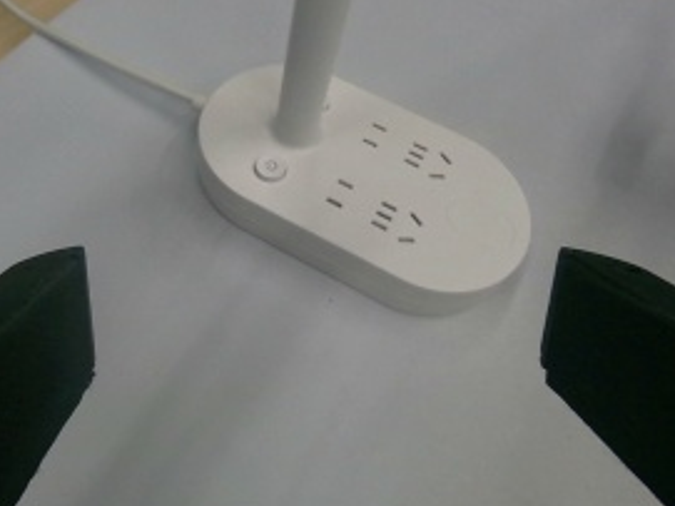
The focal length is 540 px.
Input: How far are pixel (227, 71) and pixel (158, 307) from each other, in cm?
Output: 16.3
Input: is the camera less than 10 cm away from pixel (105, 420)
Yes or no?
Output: no
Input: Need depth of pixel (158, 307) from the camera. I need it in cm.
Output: 25.3
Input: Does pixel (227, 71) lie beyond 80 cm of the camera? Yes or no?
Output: no
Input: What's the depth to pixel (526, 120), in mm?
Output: 358
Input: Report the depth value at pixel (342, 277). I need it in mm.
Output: 275
